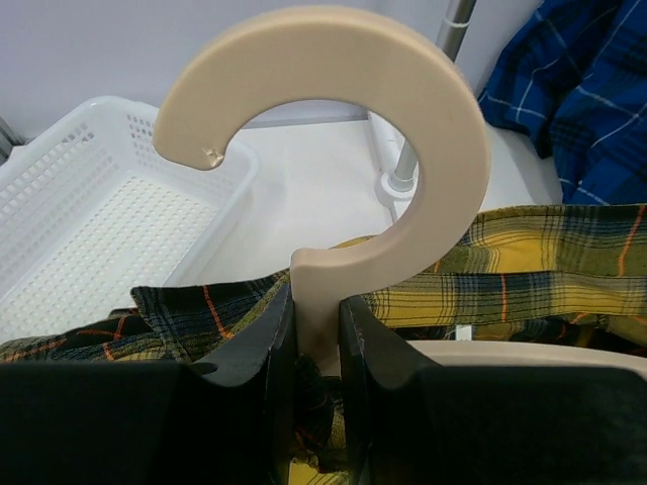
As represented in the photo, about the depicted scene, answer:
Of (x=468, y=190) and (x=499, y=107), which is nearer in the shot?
(x=468, y=190)

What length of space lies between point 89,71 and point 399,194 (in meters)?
0.468

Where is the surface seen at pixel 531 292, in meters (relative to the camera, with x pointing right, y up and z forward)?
(0.120, -0.027, 0.228)

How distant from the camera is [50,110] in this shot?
0.594 meters

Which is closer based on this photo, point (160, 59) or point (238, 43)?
point (238, 43)

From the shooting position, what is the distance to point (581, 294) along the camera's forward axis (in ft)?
0.763

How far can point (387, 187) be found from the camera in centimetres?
54.6

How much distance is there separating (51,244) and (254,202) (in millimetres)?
267

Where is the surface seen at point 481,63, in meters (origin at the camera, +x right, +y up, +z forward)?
(0.246, 0.288, 0.615)

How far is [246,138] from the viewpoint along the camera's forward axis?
2.061 ft

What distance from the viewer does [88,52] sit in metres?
0.526

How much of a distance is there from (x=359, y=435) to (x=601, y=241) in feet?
0.720

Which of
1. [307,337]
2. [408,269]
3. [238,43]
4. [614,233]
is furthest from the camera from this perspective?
[614,233]

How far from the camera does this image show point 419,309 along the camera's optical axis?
202mm

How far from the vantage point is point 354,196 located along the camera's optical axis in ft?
1.870

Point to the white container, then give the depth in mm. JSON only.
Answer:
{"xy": [91, 202], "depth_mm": 539}

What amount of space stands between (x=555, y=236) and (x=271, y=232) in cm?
36.7

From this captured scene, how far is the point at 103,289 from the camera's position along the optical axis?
1.570 ft

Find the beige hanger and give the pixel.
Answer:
(335, 57)
